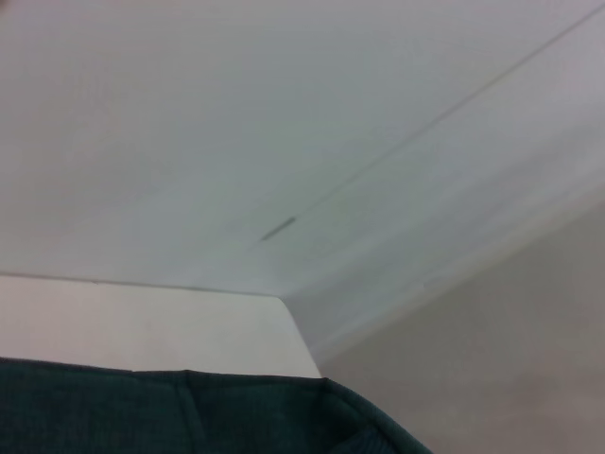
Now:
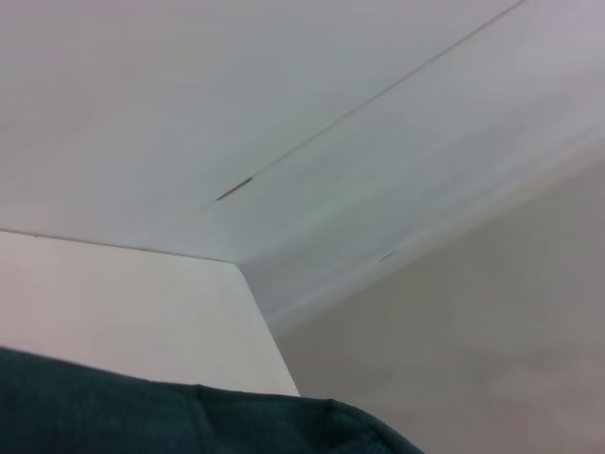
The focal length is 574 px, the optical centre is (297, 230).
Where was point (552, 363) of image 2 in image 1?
out of view
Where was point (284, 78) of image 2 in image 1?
[323, 126]
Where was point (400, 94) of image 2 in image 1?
[436, 131]
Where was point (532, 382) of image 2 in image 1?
[587, 407]
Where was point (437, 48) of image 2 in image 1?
[470, 88]
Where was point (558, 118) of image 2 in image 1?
[598, 141]
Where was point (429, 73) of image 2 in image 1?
[464, 110]
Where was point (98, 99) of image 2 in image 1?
[153, 159]
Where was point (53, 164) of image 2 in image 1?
[112, 218]
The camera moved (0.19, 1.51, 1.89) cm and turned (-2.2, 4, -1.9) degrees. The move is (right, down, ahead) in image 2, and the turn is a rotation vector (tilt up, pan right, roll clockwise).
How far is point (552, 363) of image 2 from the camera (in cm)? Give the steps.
Same point in image 1: out of view, so can't triangulate
Estimated depth: about 147.8 cm
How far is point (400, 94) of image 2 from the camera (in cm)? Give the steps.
Same point in image 1: (436, 131)
Lens distortion: small
Corrected for the turn = (436, 131) rotated by (2.2, -4, 1.9) degrees = (399, 114)
Parallax in y = 114 - 94 = 20 px
Pixels from centre = 114 - 230 = -116 px
Depth = (focal length * move down - pixels from centre * move ahead) / parallax = (574 * 1.51 - (-116) * 1.89) / 20 = (866.74 - (-219.24)) / 20 = 1085.98 / 20 = 54.3 cm
